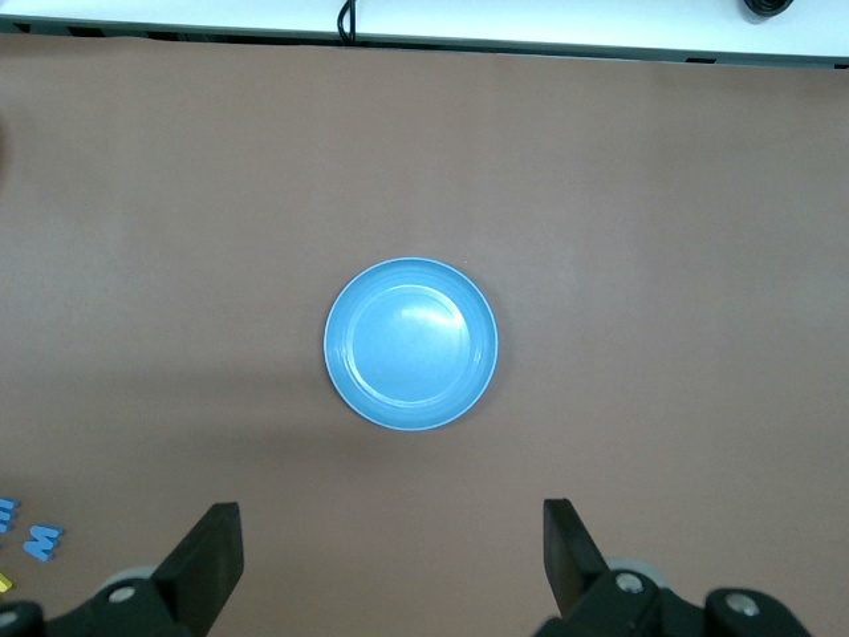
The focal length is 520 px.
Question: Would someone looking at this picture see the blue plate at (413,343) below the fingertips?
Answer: No

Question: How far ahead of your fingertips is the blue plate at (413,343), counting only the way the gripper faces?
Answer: Around 43.9 cm

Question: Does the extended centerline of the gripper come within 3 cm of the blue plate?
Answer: Yes

